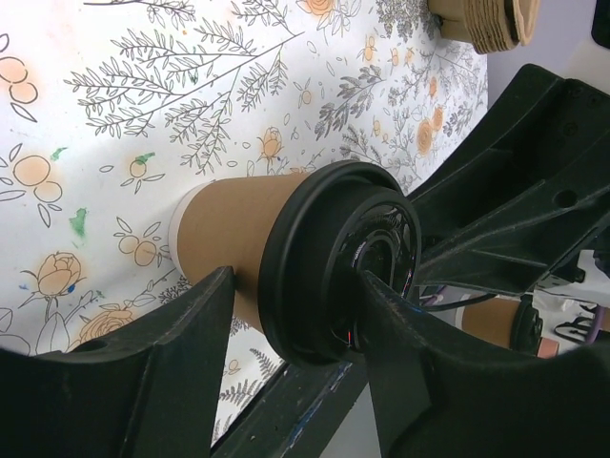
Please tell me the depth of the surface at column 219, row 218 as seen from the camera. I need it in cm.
16.2 cm
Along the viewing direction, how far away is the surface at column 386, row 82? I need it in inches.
13.3 in
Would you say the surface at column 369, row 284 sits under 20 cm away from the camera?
yes
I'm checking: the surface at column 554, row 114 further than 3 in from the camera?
yes
